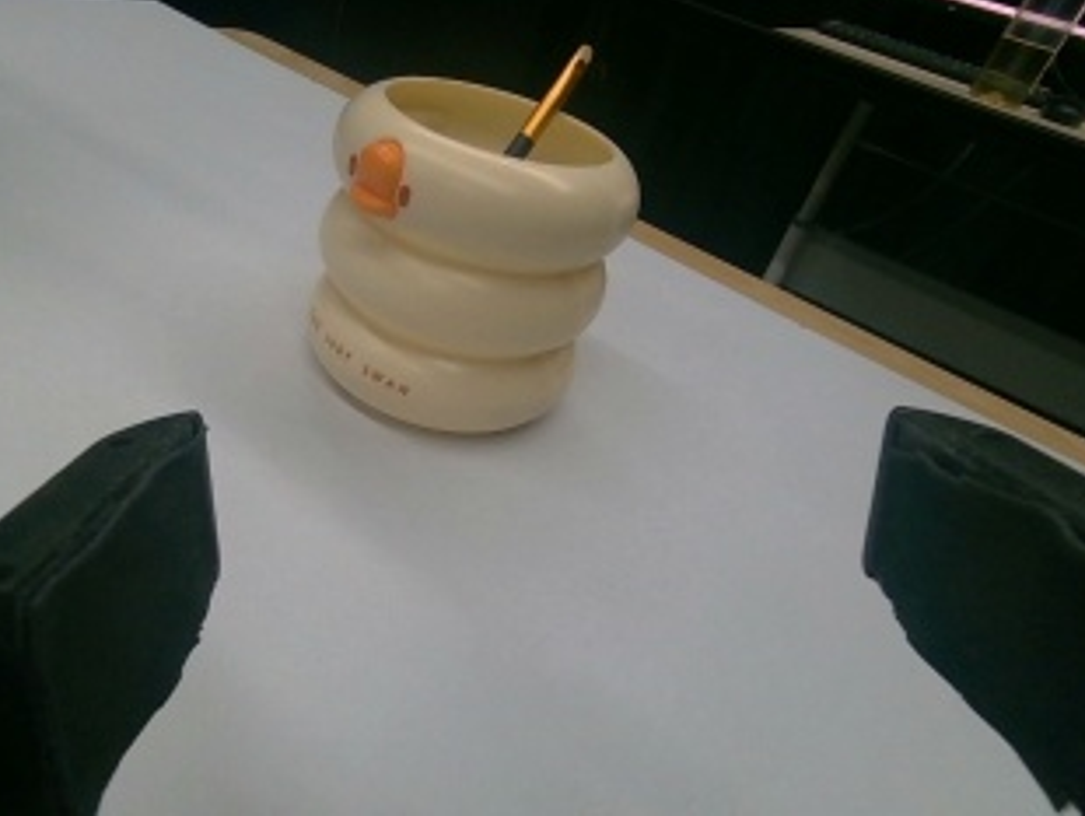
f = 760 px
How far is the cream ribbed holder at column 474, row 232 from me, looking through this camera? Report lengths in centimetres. 22.1 centimetres
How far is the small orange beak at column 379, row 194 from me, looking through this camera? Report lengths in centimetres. 22.0 centimetres
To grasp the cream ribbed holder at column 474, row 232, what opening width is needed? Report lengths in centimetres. 9.4 centimetres
